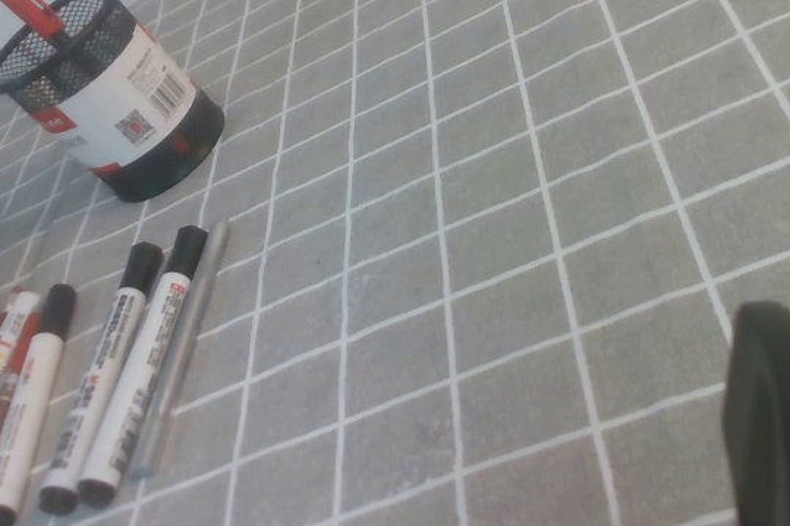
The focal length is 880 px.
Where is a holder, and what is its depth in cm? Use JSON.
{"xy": [110, 90], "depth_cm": 48.1}
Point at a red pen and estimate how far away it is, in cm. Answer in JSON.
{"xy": [32, 8], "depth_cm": 48.0}
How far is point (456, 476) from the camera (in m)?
0.292
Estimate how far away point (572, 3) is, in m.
0.445
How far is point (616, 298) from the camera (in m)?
0.307
